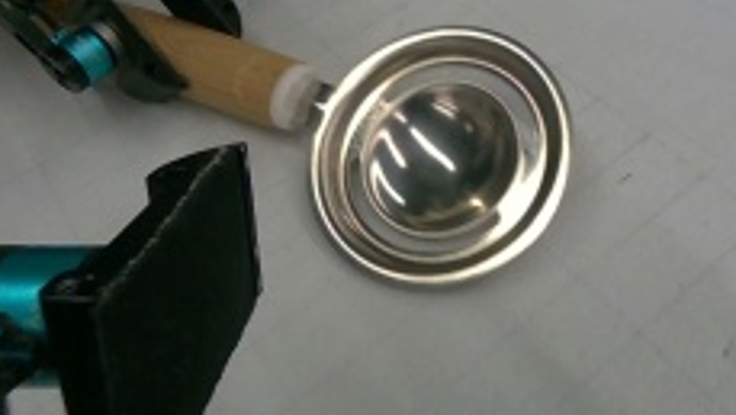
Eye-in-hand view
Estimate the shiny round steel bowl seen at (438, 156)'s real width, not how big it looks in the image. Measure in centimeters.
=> 7.1
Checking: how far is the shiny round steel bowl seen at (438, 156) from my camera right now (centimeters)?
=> 19.1
